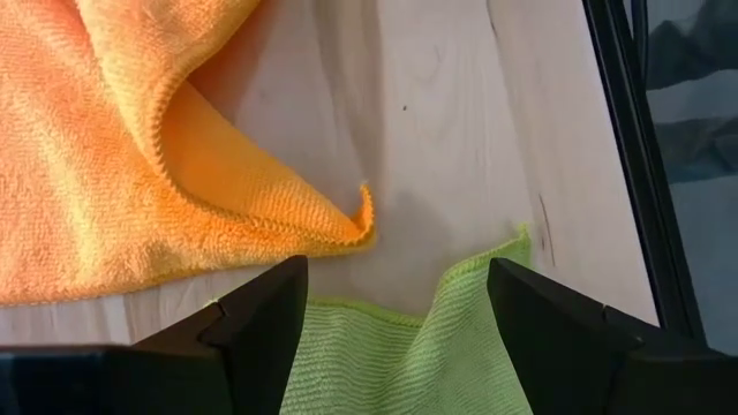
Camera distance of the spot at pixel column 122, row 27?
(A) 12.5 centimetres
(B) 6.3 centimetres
A
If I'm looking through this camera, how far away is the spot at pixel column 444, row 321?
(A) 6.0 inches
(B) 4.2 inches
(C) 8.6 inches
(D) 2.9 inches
A
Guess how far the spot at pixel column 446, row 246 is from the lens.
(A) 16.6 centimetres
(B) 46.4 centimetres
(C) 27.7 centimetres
A
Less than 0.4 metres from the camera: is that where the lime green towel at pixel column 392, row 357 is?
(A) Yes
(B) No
A
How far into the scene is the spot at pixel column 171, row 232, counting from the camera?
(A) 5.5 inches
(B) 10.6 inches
A
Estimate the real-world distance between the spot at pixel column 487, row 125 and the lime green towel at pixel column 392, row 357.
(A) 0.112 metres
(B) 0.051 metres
A
